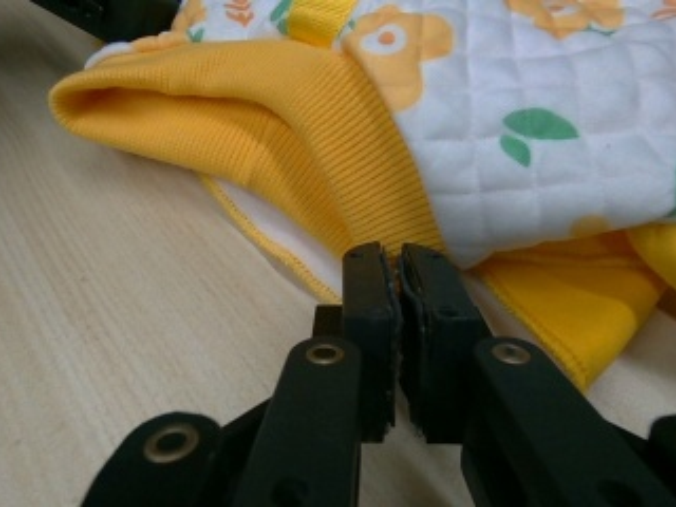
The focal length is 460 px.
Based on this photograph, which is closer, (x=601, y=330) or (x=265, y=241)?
(x=601, y=330)

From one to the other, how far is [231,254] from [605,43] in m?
0.101

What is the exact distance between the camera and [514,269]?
0.093 meters

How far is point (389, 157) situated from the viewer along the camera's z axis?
89 millimetres

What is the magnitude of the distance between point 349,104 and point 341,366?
0.172 ft

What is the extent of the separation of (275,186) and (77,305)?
0.065 meters

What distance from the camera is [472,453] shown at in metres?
0.071

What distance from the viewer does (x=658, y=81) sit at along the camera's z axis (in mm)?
80

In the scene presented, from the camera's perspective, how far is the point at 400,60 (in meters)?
0.083

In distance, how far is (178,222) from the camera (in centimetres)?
14.0

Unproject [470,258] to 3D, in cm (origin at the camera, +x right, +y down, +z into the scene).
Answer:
(2.5, 0.1, 8.7)

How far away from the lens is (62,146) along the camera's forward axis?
0.535 feet

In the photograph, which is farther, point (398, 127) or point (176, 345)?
point (176, 345)

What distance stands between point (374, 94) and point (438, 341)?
4.8 centimetres

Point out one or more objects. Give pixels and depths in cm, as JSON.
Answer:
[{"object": "garment", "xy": [581, 96], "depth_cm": 7.8}]

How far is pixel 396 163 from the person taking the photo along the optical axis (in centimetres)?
8.9

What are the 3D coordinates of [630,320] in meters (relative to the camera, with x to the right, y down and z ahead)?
(0.067, 0.015, 0.103)

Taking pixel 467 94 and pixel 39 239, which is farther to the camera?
pixel 39 239
